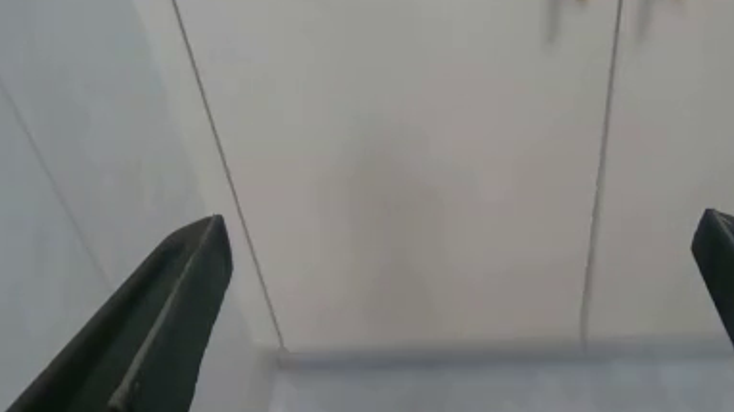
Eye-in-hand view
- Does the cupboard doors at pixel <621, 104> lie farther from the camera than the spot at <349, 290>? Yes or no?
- No
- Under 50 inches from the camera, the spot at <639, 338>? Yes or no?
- Yes
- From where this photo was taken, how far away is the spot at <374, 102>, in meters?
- Roughly 0.613 meters from the viewpoint.
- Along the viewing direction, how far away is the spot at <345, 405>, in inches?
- 35.0 inches from the camera.
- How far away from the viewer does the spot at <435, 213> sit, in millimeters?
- Maybe 682 millimeters.
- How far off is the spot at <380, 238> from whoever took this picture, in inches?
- Looks like 27.9 inches.
